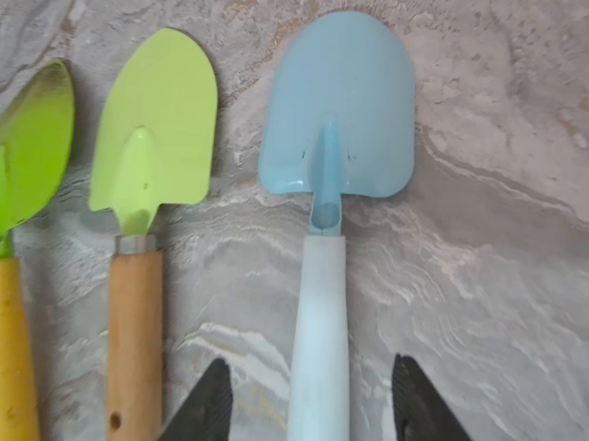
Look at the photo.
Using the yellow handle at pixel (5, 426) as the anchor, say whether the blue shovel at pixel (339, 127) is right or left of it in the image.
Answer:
Right
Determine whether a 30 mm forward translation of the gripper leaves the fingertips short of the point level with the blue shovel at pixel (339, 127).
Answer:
Yes
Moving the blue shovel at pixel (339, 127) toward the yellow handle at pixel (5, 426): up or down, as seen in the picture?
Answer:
Down
